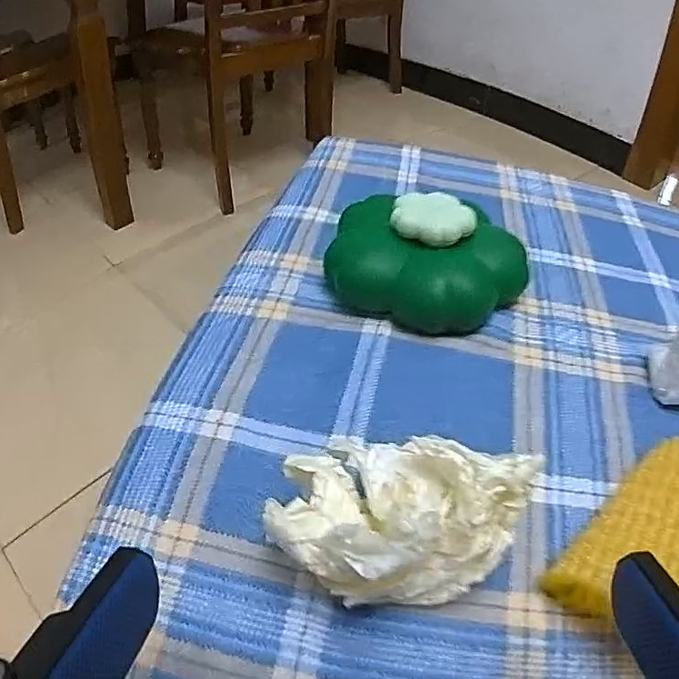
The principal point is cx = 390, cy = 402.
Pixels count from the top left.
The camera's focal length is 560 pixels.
Operator: Suppose the camera sits at the origin with axes x right, y down, z forward. Where, in cm, is the tissue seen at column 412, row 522?
Robot: (0.6, 3.3, 14.1)
